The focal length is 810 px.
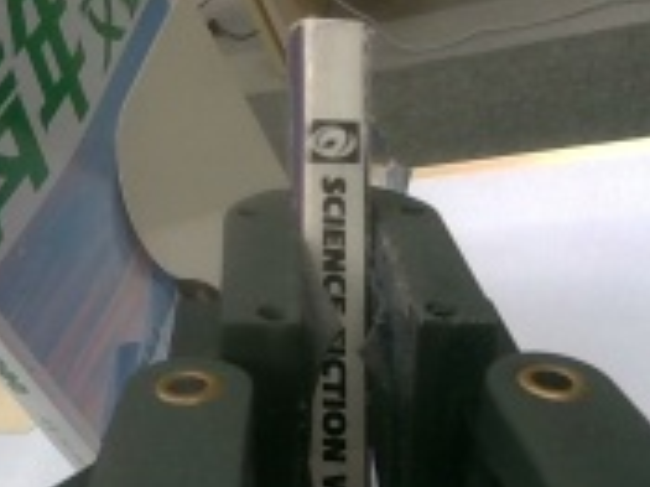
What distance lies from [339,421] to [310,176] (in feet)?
0.094

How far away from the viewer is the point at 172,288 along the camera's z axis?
0.329 metres

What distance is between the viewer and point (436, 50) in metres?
1.747

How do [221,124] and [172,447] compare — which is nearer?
[172,447]

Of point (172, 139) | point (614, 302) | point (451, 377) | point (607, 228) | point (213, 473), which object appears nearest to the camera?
point (213, 473)

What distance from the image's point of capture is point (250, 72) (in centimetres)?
195.0

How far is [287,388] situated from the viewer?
0.258 ft

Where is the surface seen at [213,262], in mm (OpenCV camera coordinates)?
(-48, 8, 342)

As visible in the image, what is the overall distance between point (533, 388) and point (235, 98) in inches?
13.13

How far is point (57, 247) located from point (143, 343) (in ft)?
0.217

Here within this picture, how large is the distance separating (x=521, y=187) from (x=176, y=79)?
199 millimetres

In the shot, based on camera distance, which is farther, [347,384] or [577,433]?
[347,384]

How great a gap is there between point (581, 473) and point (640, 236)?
13.84 inches

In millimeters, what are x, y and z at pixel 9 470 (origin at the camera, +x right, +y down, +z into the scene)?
(-169, 121, 424)

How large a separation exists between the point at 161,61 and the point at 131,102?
0.036 metres

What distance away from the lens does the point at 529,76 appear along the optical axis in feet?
5.187

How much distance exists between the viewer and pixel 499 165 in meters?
0.460

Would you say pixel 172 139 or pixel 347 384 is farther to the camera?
pixel 172 139

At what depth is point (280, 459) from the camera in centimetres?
8.1

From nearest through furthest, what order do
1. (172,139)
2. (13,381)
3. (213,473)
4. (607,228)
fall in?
(213,473), (13,381), (172,139), (607,228)

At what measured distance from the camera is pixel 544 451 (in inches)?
2.56

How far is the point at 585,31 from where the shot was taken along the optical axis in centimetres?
161.7

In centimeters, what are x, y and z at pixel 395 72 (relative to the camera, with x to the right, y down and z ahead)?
(14.9, -36.9, 174.5)
